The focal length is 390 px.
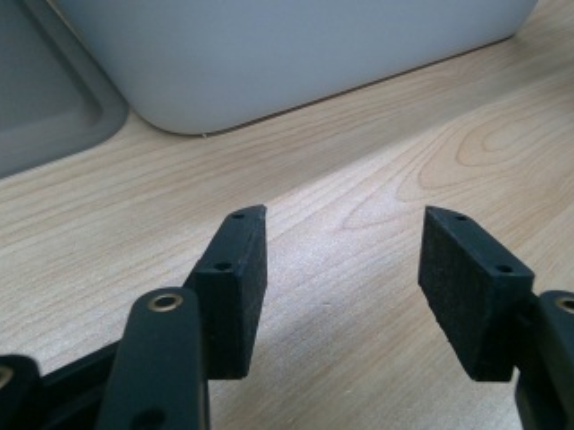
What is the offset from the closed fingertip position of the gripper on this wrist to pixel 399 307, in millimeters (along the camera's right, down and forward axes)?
(23, 24, 18)

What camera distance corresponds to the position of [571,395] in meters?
0.050

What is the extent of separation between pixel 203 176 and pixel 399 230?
0.267 feet

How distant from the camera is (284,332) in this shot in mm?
121

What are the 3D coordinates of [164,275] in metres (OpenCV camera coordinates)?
(-0.040, 0.020, 0.129)

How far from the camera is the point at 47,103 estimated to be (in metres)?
0.174

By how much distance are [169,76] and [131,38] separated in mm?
17

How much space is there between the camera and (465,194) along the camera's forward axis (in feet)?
0.557

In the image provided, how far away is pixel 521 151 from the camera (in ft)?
0.641

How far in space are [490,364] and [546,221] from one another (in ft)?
0.401

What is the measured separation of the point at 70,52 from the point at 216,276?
0.186m

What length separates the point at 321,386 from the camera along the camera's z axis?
0.112 metres

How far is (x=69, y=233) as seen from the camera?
13.5cm

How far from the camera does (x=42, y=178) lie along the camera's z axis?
0.150 m

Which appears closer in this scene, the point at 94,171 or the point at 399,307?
the point at 399,307

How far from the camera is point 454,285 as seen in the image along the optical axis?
0.081m

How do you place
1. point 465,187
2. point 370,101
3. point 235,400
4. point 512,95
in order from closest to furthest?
point 235,400, point 465,187, point 370,101, point 512,95

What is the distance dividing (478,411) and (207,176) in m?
0.125

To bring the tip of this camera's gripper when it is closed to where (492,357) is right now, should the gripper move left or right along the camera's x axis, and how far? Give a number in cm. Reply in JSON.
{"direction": "right", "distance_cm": 2.3}

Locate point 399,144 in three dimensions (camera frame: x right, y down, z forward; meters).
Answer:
(0.055, -0.035, 0.188)

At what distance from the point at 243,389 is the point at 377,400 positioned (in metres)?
0.039

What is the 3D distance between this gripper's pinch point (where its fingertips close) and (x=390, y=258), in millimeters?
39

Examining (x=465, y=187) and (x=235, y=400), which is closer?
(x=235, y=400)

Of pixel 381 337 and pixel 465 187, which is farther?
pixel 465 187

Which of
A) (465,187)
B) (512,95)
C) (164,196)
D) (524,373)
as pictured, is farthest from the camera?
(512,95)

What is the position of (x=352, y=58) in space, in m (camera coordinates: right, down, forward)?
(0.032, -0.077, 0.188)

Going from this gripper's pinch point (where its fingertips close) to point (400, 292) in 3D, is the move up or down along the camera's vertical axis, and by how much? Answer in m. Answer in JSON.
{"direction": "down", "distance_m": 0.020}
